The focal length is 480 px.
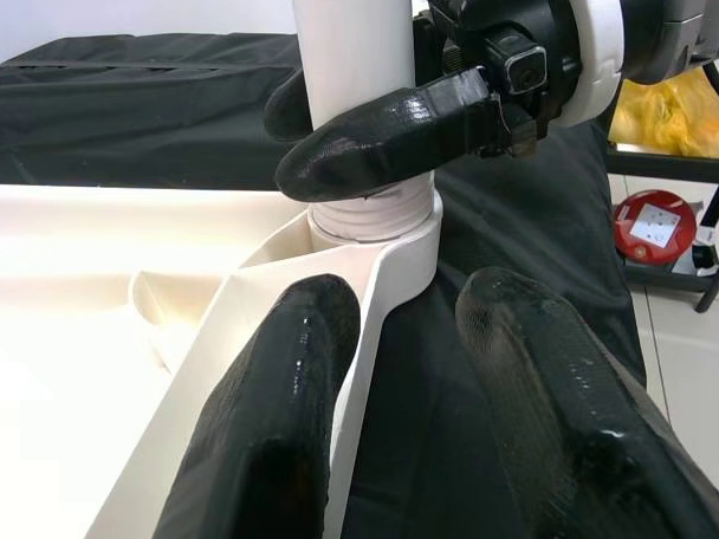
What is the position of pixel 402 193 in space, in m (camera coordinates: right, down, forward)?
(0.017, -0.031, 0.193)

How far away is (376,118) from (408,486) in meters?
0.12

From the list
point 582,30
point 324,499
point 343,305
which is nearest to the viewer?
point 324,499

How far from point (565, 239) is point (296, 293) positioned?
0.21 meters

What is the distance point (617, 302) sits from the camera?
8.84 inches

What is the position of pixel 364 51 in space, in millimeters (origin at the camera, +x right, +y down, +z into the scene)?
(2, -71, 155)

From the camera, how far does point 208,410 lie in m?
0.07

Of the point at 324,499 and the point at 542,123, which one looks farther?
the point at 542,123

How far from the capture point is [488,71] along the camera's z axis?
0.14 meters

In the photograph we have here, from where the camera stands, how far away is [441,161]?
0.478 ft

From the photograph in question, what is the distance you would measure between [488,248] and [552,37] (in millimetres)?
128

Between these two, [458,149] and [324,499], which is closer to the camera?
[324,499]

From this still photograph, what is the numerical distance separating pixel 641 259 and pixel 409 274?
1.01 m

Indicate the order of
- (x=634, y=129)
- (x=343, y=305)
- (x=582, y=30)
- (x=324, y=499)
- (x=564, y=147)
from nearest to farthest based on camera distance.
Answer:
1. (x=324, y=499)
2. (x=343, y=305)
3. (x=582, y=30)
4. (x=564, y=147)
5. (x=634, y=129)

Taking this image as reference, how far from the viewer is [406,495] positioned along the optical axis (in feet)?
0.51

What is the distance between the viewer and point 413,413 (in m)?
0.18

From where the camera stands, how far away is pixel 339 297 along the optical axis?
9.2cm

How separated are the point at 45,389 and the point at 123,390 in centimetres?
3.5

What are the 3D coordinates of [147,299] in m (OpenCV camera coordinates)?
(-0.094, 0.013, 0.213)

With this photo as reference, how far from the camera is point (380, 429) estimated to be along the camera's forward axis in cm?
17.7

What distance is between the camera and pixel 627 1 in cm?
14.2

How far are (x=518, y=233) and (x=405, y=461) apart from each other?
0.15 meters
